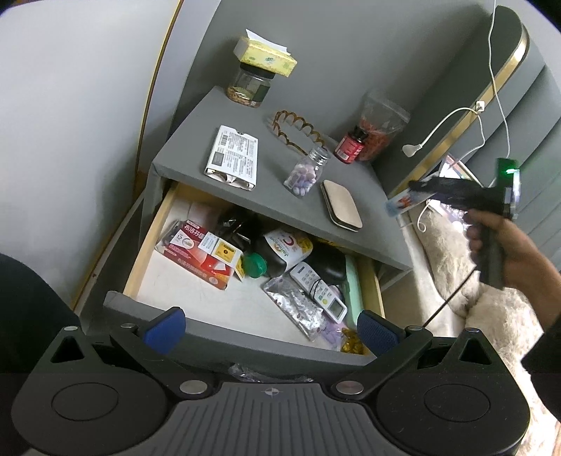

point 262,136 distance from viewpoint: 488 mm.
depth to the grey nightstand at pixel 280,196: 389 mm.
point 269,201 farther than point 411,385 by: 316 mm.
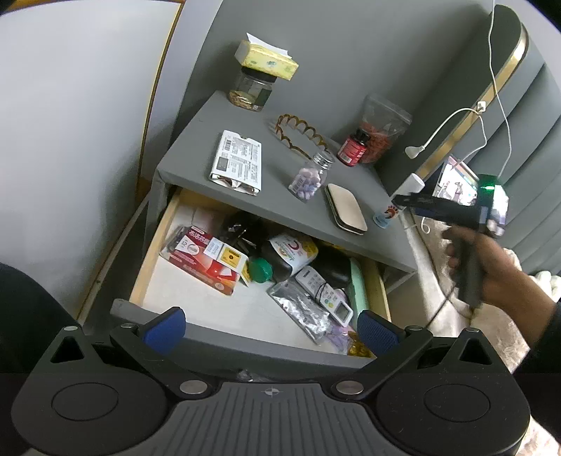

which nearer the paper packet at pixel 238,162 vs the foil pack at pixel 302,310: The paper packet.
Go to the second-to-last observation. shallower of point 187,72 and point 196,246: Point 196,246.
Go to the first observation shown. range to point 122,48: 256 mm.
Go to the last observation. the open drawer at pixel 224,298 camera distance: 392 mm.
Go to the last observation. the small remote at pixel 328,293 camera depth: 479 mm.
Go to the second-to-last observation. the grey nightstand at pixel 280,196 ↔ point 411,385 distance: 354 mm.
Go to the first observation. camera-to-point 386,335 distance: 97 mm.
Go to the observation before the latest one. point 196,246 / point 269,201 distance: 138 mm.
